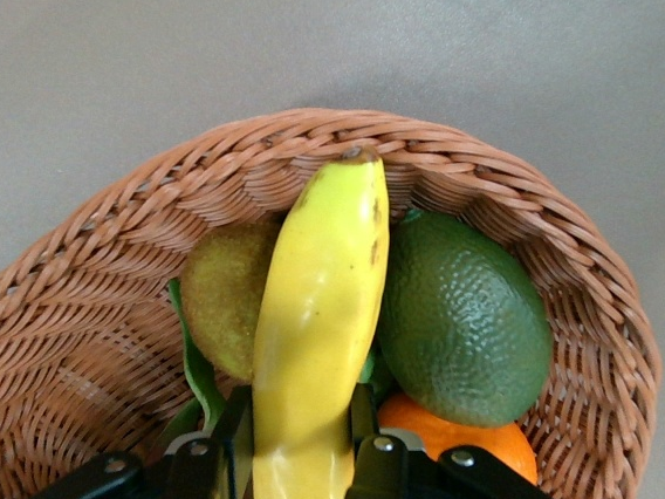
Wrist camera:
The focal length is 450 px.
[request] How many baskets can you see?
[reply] There is one basket.
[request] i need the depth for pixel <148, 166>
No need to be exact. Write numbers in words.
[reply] fifteen centimetres
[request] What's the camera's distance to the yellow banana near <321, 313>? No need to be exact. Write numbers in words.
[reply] fourteen centimetres
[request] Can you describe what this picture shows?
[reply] A black gripper is at a yellow banana above a woven wicker basket that also holds a brownish-green kiwi-like fruit, a dark green avocado-like fruit and an orange fruit with green leaves nearby, all on a plain grey surface.
